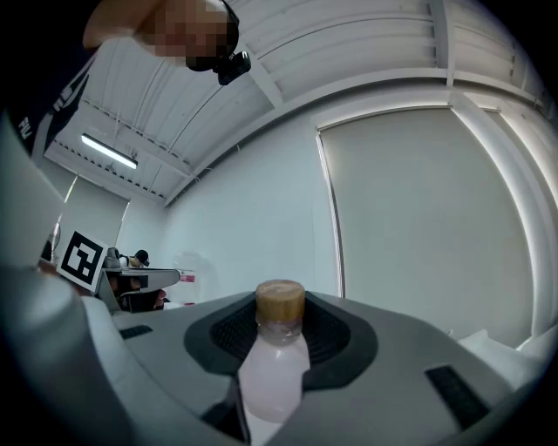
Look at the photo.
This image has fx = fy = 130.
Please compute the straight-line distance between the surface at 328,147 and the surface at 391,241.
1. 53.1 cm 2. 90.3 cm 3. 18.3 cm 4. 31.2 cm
2
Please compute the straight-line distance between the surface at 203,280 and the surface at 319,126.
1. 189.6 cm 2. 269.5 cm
1
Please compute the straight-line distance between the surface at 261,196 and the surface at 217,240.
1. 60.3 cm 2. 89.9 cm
1
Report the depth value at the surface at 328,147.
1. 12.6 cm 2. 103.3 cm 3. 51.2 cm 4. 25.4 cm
2
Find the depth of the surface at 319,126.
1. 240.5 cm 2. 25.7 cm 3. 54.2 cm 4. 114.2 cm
4
